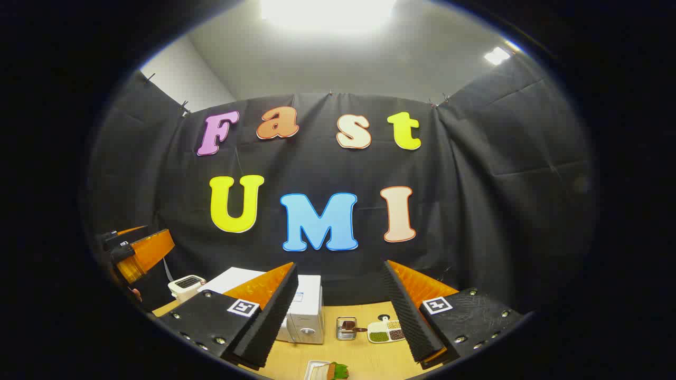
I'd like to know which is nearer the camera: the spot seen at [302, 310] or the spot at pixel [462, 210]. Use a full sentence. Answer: Of the spot seen at [302, 310] and the spot at pixel [462, 210], the shallower in depth is the spot seen at [302, 310].
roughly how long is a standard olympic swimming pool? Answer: 50 metres
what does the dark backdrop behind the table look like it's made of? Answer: black fabric
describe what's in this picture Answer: A fisheye view past two black and orange gripper jaws shows a table with a white box-shaped item and some small items, in front of a dark backdrop with colorful letters reading "Fast UMI".
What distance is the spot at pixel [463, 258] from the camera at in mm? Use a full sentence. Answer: From the viewpoint of this photo, the spot at pixel [463, 258] is 647 millimetres away.
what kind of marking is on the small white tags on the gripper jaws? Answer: black and white square marker patterns
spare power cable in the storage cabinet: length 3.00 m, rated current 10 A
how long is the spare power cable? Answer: The spare power cable is 3.00 m long.
